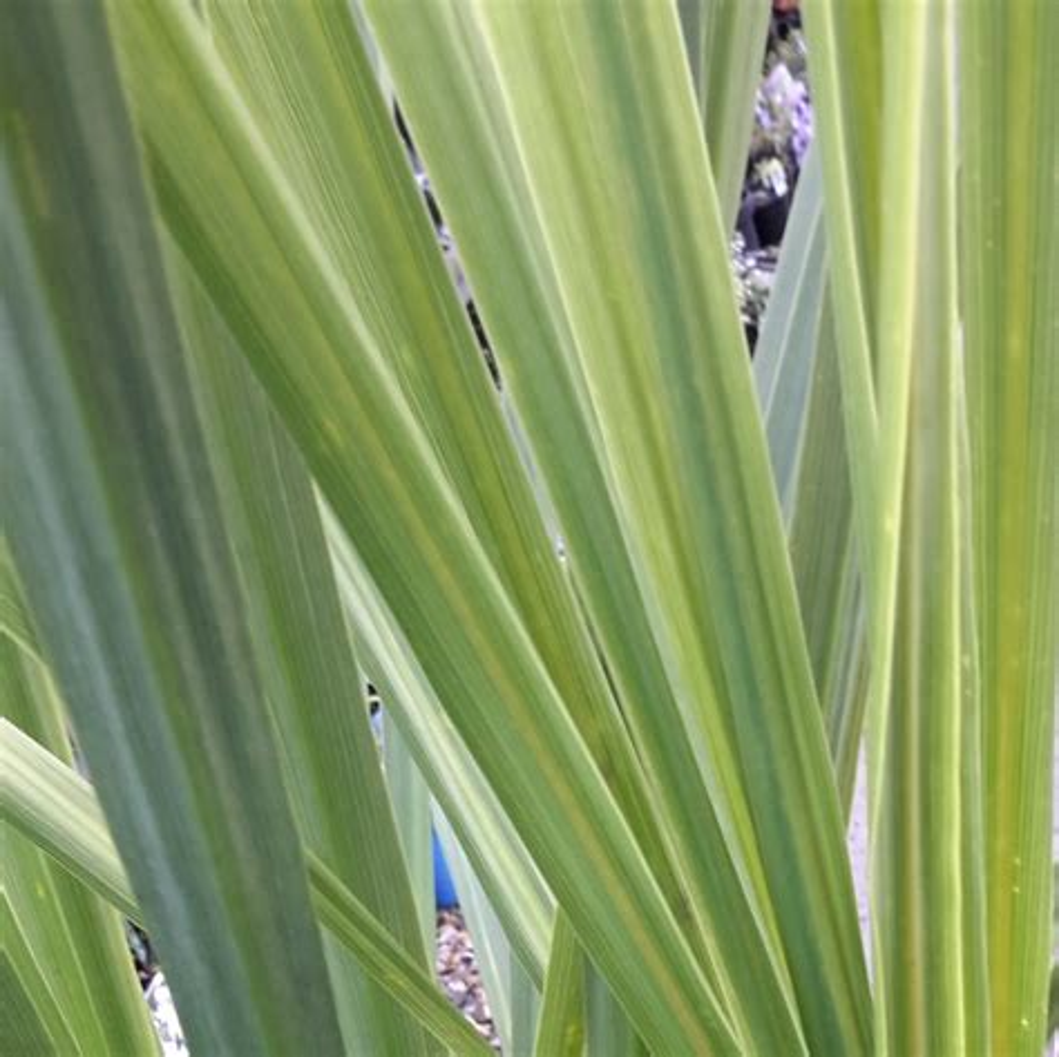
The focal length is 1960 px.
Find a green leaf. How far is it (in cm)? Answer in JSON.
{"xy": [816, 470], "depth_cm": 70.5}
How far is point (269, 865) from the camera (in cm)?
54.9
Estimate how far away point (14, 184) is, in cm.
51.4
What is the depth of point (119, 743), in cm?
53.6
